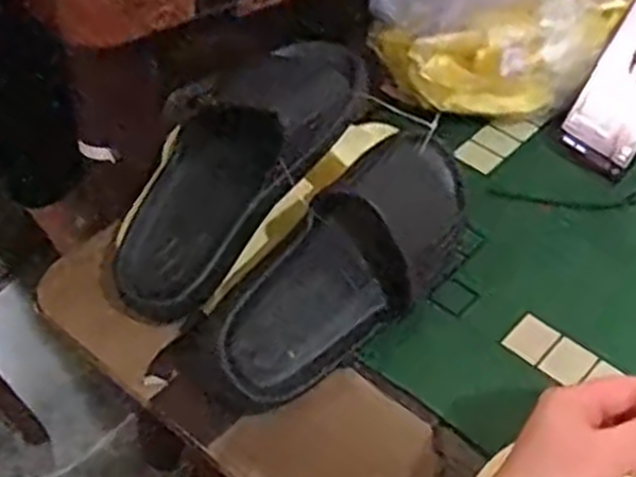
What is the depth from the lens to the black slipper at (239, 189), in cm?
60.6
